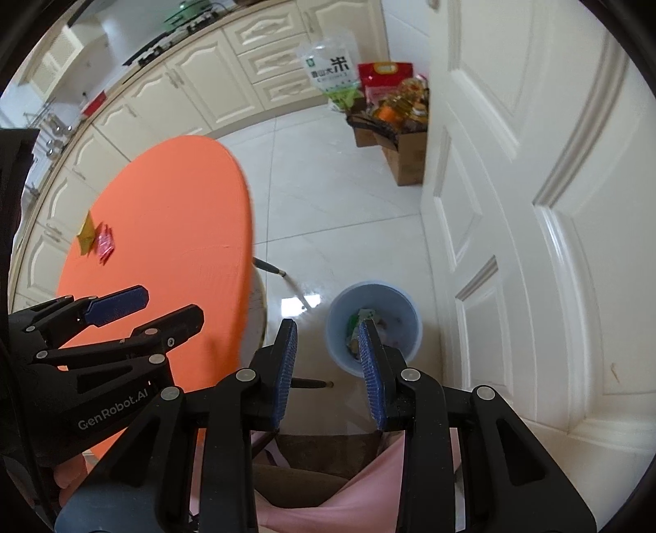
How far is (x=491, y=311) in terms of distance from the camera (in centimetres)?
37.8

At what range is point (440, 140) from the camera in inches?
20.14

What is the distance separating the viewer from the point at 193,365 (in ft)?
0.611

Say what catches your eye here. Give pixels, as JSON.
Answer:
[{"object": "blue trash bin", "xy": [400, 320]}]

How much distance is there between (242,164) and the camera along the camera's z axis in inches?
52.41

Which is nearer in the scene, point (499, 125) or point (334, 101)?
point (499, 125)

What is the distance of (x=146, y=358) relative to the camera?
79mm

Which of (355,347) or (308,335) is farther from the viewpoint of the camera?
(308,335)

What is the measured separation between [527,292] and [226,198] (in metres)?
0.370

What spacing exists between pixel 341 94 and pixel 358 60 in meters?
0.229

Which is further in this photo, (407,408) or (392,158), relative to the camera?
(392,158)

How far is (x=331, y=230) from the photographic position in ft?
3.399

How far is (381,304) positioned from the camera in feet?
2.462

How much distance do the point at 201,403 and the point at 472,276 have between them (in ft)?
1.677

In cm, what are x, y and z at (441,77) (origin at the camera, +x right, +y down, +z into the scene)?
(23.4, -37.9, 36.8)

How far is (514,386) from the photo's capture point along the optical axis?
255 millimetres

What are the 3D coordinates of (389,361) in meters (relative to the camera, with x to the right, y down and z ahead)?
(0.023, 0.035, 0.086)

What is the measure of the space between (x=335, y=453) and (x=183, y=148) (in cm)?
97.1
